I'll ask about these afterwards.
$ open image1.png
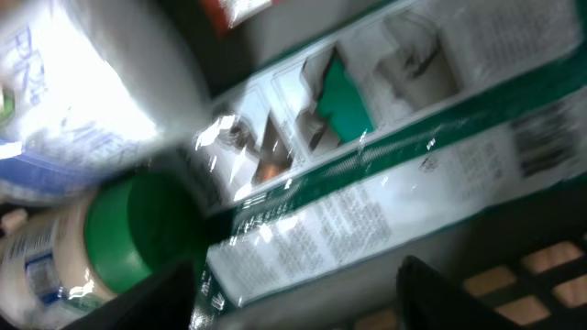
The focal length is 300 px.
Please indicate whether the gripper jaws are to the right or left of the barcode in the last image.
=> Left
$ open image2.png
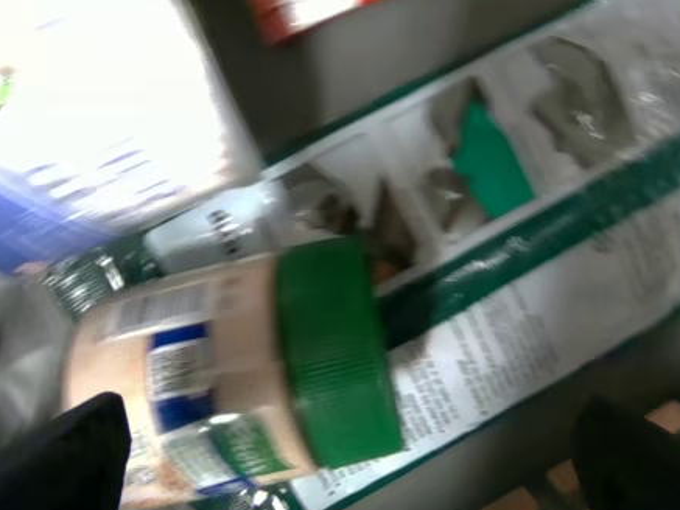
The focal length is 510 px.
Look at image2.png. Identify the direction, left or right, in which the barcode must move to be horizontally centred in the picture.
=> Right
